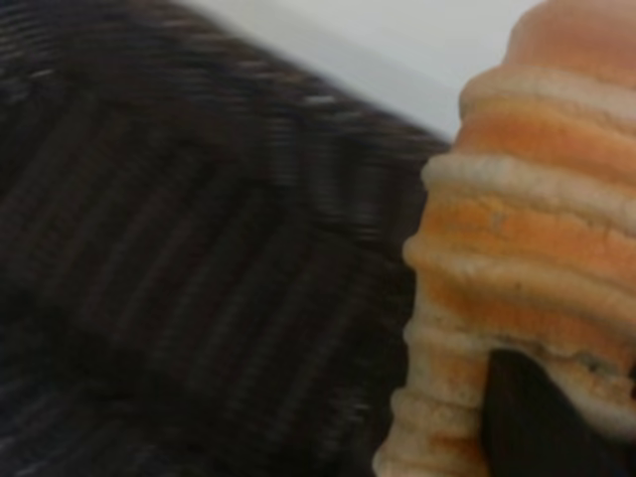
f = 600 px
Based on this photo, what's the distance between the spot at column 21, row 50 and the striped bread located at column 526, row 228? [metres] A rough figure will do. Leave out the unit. 0.28
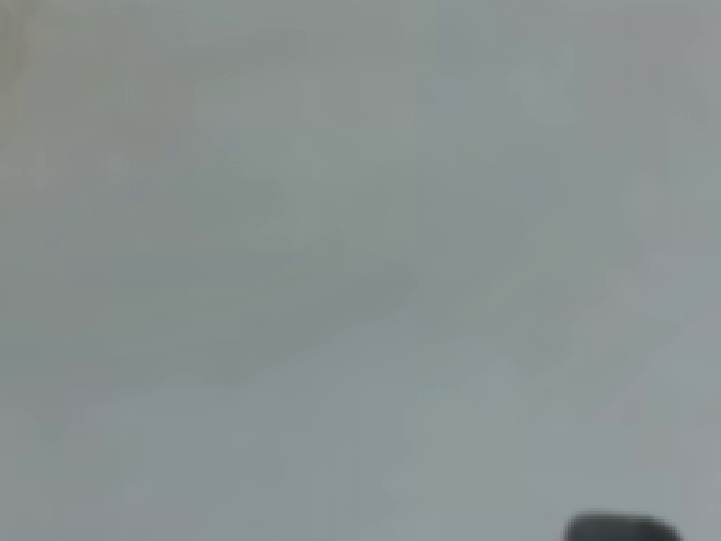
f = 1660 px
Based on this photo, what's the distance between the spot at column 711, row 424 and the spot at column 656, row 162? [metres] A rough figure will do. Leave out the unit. 0.08
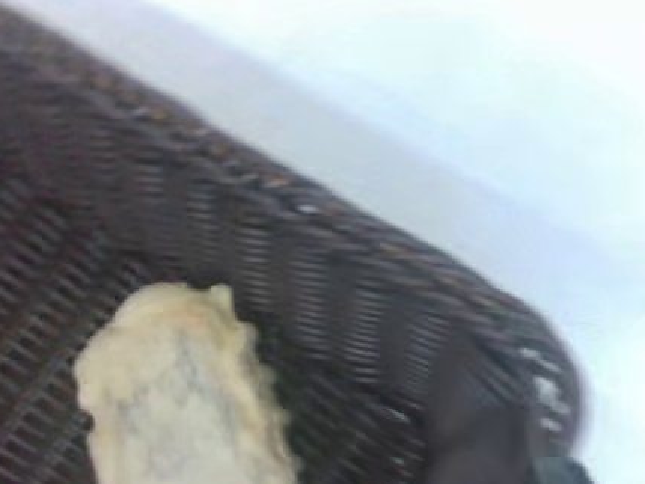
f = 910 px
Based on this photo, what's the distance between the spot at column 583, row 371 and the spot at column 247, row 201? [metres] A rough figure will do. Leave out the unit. 0.15
